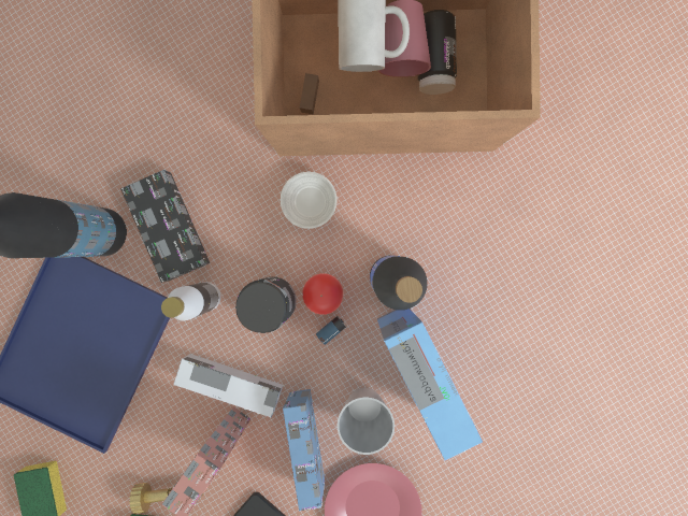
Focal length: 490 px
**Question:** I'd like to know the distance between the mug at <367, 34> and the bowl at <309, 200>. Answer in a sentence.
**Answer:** Going straight from the mug at <367, 34> to the bowl at <309, 200> covers 290 millimeters.

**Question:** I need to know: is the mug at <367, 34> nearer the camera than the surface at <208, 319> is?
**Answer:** yes

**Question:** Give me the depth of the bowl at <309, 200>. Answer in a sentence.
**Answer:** The camera is separated from the bowl at <309, 200> by 874 millimeters.

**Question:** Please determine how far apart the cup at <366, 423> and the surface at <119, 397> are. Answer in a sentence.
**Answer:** The real-world distance between the cup at <366, 423> and the surface at <119, 397> is approximately 447 millimeters.

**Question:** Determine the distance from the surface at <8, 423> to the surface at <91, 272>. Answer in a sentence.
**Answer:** The direct distance between the surface at <8, 423> and the surface at <91, 272> works out to 318 millimeters.

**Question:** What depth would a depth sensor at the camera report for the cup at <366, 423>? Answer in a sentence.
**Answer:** The cup at <366, 423> lies at roughly 874 millimeters from the camera.

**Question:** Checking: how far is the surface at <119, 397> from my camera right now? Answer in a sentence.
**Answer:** From where the picture was taken, the surface at <119, 397> is about 888 millimeters away.

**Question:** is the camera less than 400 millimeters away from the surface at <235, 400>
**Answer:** no

